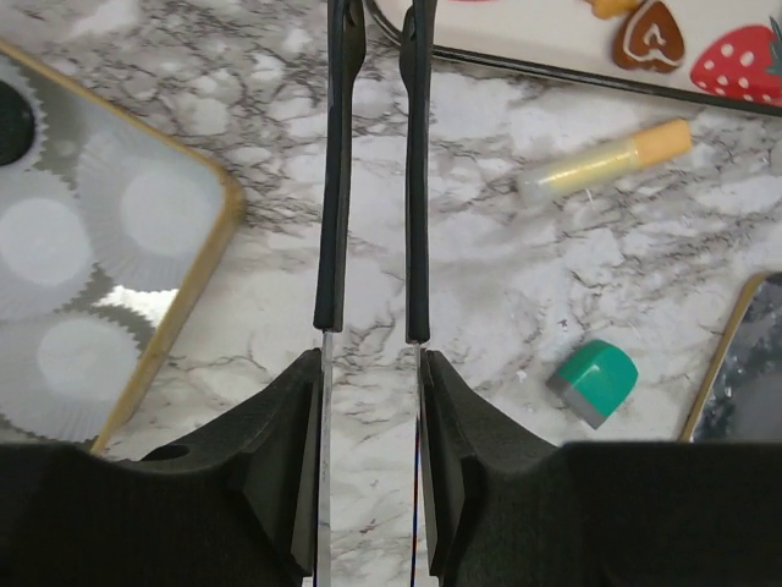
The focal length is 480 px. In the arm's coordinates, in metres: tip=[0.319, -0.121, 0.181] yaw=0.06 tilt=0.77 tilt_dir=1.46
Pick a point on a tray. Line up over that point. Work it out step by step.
Tray: pixel (555, 39)
Spot straight below the gripper: (342, 300)
Gap right in the picture: about 0.136 m
Gap up in the picture: about 0.164 m
Picture right, in the arm's axes = (cos(yaw), sin(yaw)) = (cos(0.06), sin(0.06)) = (0.998, 0.060)
Picture up, in the arm's axes = (-sin(yaw), cos(yaw)) = (-0.060, 0.998)
Move = gap right * picture right + gap up * picture up = 0.136 * (0.998, 0.060) + 0.164 * (-0.060, 0.998) = (0.126, 0.172) m
New position = tip + move = (0.319, -0.121) + (0.126, 0.172) = (0.445, 0.051) m
Length of the move = sqrt(0.126^2 + 0.172^2) = 0.213 m
Lined up already (within 0.02 m)? 0.213 >= 0.02, so no
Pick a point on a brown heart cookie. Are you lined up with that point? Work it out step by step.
Brown heart cookie: pixel (650, 42)
Spot straight below the gripper: (342, 300)
Gap right in the picture: about 0.195 m
Gap up in the picture: about 0.162 m
Picture right, in the arm's axes = (cos(yaw), sin(yaw)) = (cos(0.06), sin(0.06)) = (0.998, 0.060)
Picture up, in the arm's axes = (-sin(yaw), cos(yaw)) = (-0.060, 0.998)
Move = gap right * picture right + gap up * picture up = 0.195 * (0.998, 0.060) + 0.162 * (-0.060, 0.998) = (0.185, 0.173) m
New position = tip + move = (0.319, -0.121) + (0.185, 0.173) = (0.504, 0.052) m
Length of the move = sqrt(0.185^2 + 0.173^2) = 0.253 m
Lined up (within 0.02 m)? 0.253 >= 0.02, so no
